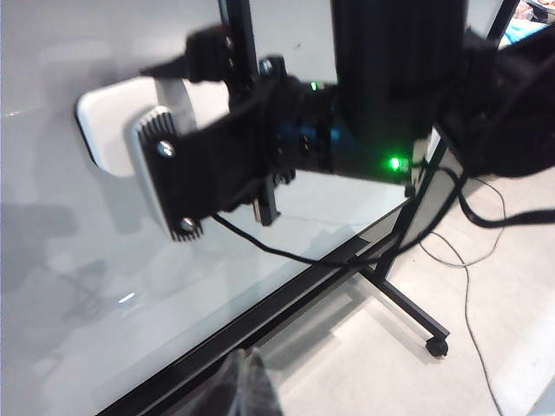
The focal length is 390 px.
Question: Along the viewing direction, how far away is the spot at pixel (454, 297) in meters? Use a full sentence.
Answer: By my estimate, the spot at pixel (454, 297) is 1.49 meters from the camera.

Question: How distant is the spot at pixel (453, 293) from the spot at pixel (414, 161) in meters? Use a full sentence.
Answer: The direct distance between the spot at pixel (414, 161) and the spot at pixel (453, 293) works out to 1.45 meters.

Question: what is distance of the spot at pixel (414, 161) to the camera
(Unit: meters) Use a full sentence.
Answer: The depth of the spot at pixel (414, 161) is 0.23 meters.

